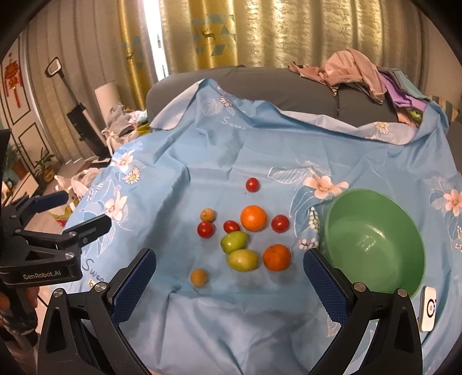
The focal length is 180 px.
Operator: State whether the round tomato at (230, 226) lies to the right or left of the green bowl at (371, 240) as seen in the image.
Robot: left
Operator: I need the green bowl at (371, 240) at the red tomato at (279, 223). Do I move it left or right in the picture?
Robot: left
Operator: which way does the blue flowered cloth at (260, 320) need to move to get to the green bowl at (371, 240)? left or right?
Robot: right
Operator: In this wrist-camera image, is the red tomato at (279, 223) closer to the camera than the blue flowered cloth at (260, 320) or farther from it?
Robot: farther
